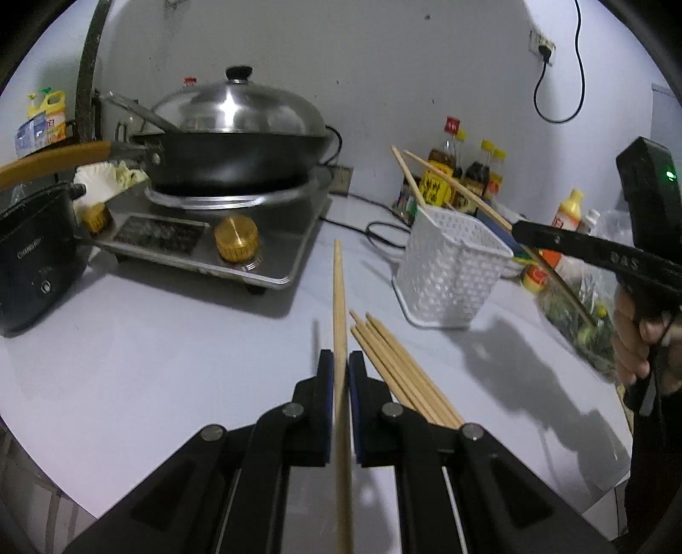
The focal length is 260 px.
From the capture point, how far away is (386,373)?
0.234m

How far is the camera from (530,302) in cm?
40.8

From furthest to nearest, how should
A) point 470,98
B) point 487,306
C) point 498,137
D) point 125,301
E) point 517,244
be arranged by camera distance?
point 498,137, point 470,98, point 517,244, point 487,306, point 125,301

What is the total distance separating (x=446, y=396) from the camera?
0.741 feet

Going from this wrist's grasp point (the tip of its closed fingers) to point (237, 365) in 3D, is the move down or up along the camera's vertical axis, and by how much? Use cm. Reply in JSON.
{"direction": "down", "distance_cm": 3.1}

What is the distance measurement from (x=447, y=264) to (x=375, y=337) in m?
0.105

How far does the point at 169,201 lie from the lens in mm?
260

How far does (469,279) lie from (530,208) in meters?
0.593

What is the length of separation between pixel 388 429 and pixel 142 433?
0.194 metres

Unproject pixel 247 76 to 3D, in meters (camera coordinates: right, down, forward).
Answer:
(-0.136, -0.325, 0.278)

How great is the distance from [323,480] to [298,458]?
0.404ft

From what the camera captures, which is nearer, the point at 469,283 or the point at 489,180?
the point at 469,283

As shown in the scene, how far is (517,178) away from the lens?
0.551 m

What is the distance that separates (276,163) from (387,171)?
1.330 feet

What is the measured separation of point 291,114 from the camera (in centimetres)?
27.2

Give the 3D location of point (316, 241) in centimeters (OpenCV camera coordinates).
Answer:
(-3.3, -7.9, 41.5)

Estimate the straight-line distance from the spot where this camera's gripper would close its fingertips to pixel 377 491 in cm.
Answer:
11.7

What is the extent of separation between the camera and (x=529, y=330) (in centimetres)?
33.7

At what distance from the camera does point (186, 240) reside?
229 millimetres

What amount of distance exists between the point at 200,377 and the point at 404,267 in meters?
0.263

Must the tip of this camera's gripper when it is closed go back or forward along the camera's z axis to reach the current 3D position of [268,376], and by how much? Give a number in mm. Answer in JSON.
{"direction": "forward", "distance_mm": 83}

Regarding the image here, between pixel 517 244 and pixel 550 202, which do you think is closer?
pixel 517 244

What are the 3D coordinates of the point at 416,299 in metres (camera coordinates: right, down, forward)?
(0.090, 0.010, 0.287)

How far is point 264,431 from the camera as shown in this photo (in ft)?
0.224

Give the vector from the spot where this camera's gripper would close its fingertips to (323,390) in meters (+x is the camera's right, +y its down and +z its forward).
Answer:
(-0.005, 0.002, -0.038)

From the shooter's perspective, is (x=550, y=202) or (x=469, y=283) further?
(x=550, y=202)

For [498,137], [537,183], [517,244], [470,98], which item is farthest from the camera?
[537,183]
